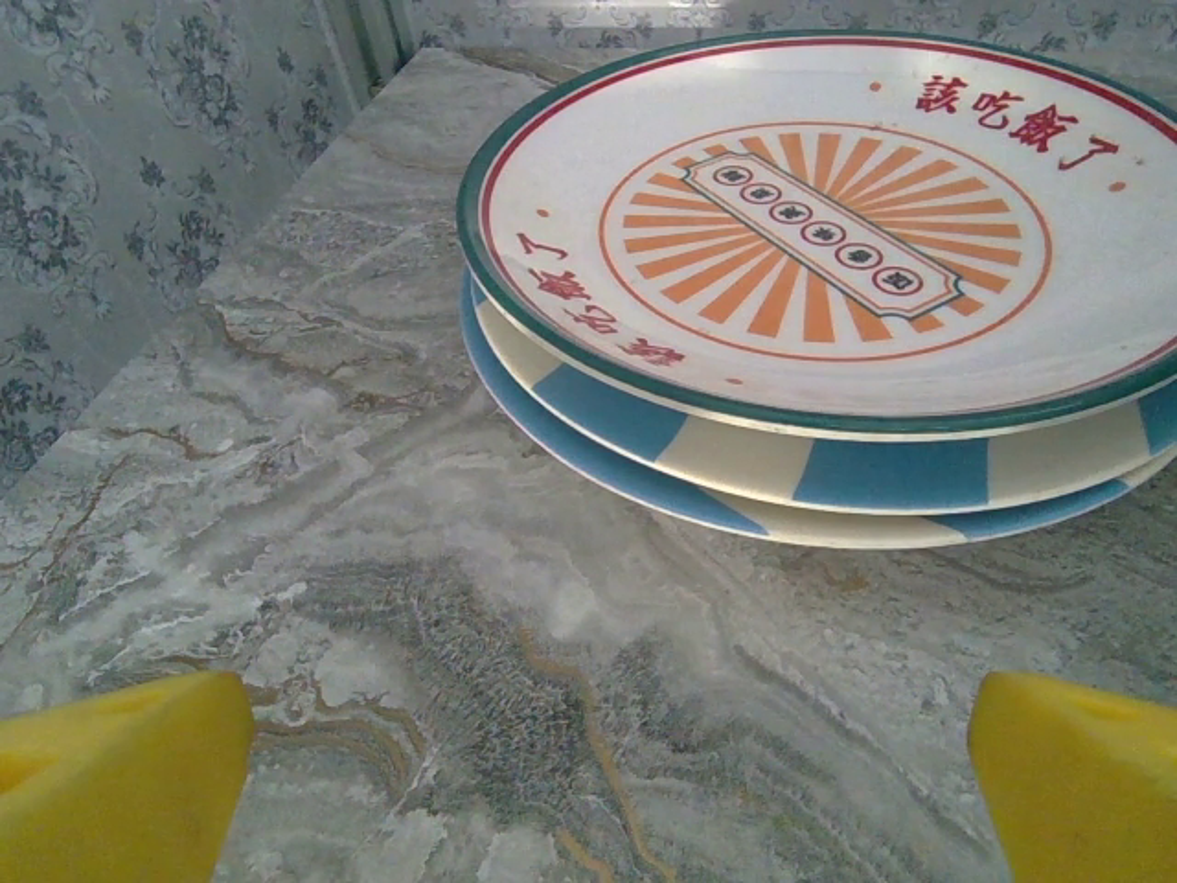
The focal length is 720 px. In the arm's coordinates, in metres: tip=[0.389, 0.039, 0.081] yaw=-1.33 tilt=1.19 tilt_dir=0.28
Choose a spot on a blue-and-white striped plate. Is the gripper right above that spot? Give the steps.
Blue-and-white striped plate: pixel (762, 519)
Going straight down, the gripper lands at: (634, 842)
Gap right in the picture: about 0.028 m
Gap up in the picture: about 0.049 m
Picture right, in the arm's axes = (cos(yaw), sin(yaw)) = (cos(-1.33), sin(-1.33)) = (0.238, -0.971)
Picture up, in the arm's axes = (-sin(yaw), cos(yaw)) = (0.971, 0.238)
Move = gap right * picture right + gap up * picture up = 0.028 * (0.238, -0.971) + 0.049 * (0.971, 0.238) = (0.054, -0.016) m
New position = tip + move = (0.389, 0.039) + (0.054, -0.016) = (0.443, 0.023) m
Distance to move = sqrt(0.054^2 + (-0.016)^2) = 0.056 m
Lined up (within 0.02 m)? 0.056 >= 0.02, so no
